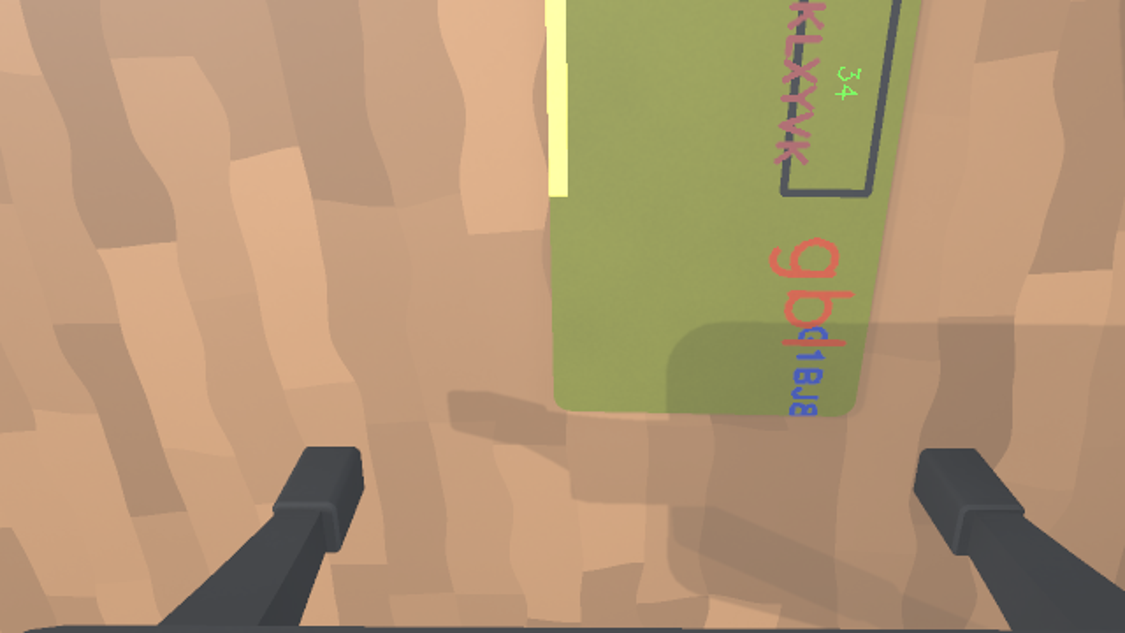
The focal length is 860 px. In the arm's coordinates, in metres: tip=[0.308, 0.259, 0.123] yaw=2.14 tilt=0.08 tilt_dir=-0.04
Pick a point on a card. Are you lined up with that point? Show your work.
Card: at (719, 199)
Where the gripper would land: (635, 387)
Gap right in the image ~ 0.013 m
Gap up in the image ~ 0.035 m
Image right, in the arm's axes = (cos(yaw), sin(yaw)) = (cos(2.14), sin(2.14)) = (-0.539, 0.842)
Image up, in the arm's axes = (-sin(yaw), cos(yaw)) = (-0.842, -0.539)
Move = gap right * image right + gap up * image up = 0.013 * (-0.539, 0.842) + 0.035 * (-0.842, -0.539) = (-0.036, -0.008) m
Goal = tip + move = (0.308, 0.259) + (-0.036, -0.008) = (0.272, 0.251) m
Length of the move = sqrt((-0.036)**2 + (-0.008)**2) = 0.037 m
Lined up (within 0.02 m)? 0.037 >= 0.02, so no
